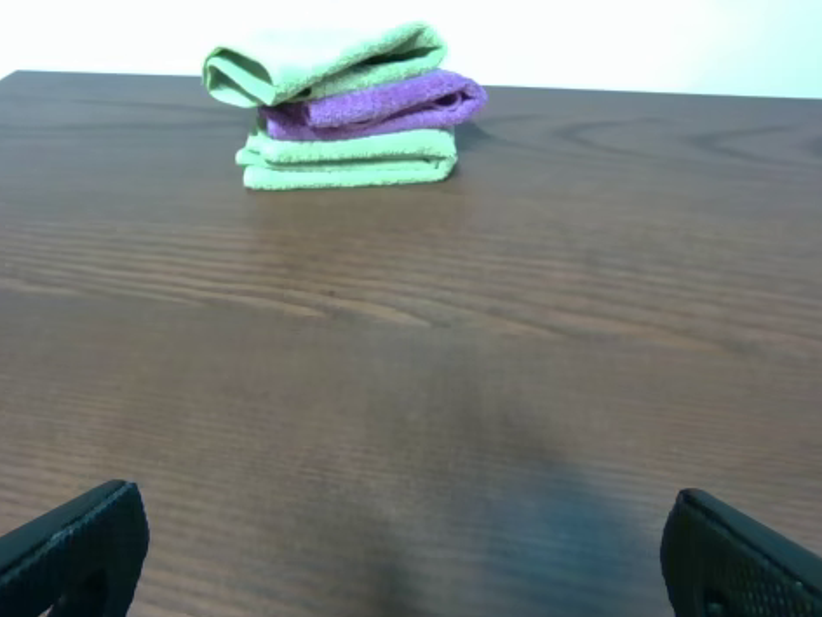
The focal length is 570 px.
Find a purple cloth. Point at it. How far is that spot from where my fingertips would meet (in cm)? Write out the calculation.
Where the fingertips would meet: at (393, 514), depth ≈ 9.5 cm
Purple cloth: at (432, 101), depth ≈ 41.8 cm
Forward = object depth − fingertip depth = 41.8 − 9.5 = 32.3 cm
Right of the fingertips ≈ 2.6 cm
Down from the fingertips ≈ -19.1 cm
Distance = √(forward² + right² + down²) = √(32.3² + 2.6² + (-19.1)²) = 37.6 cm
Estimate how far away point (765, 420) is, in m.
0.268
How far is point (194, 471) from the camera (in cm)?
25.6
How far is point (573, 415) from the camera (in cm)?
27.4
